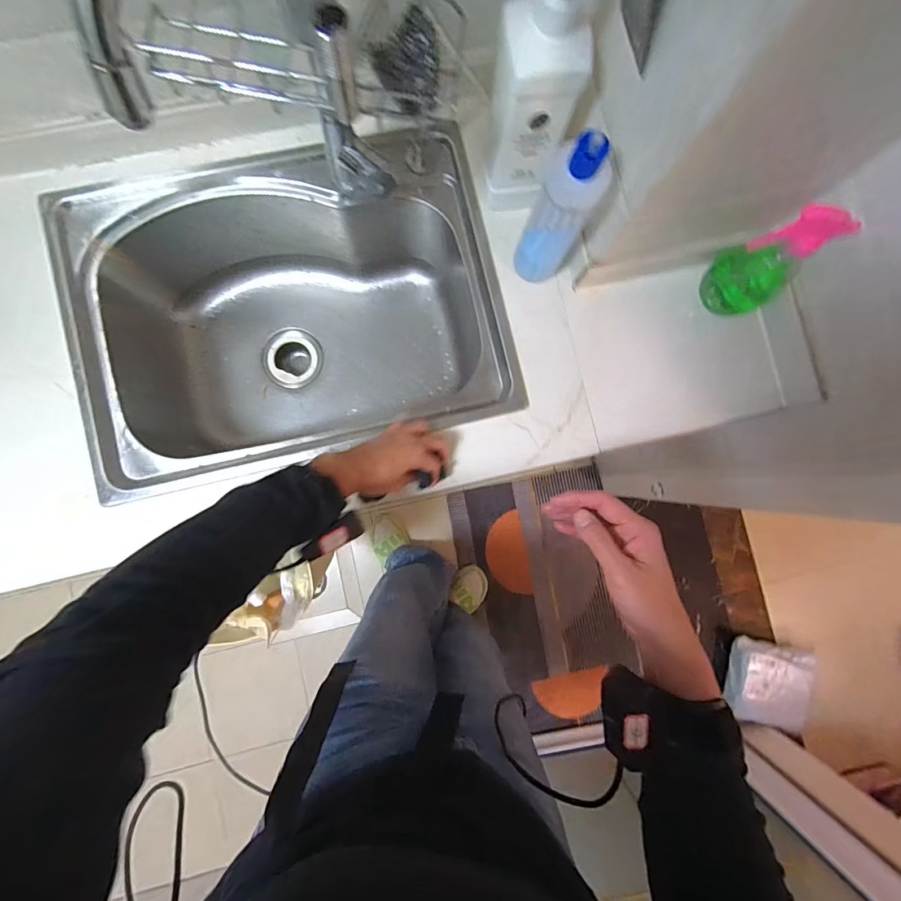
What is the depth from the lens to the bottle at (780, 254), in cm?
51.6
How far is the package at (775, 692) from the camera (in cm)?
121.5
